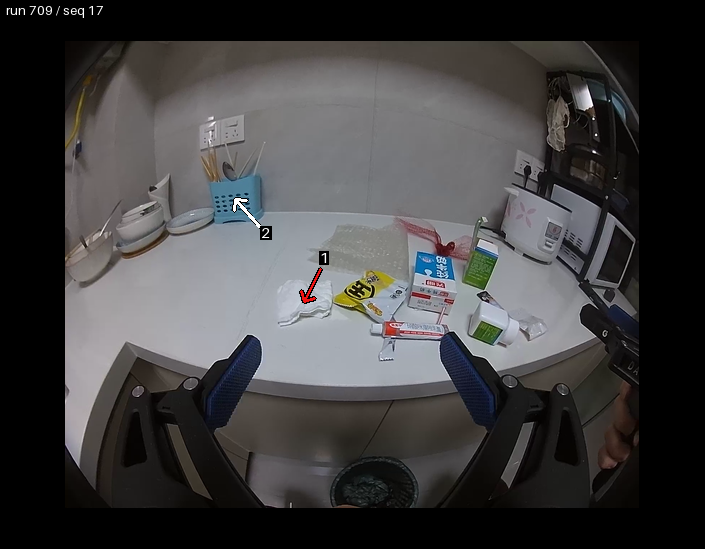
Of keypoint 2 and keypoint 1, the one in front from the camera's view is keypoint 1.
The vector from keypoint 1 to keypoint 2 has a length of 0.445 meters.
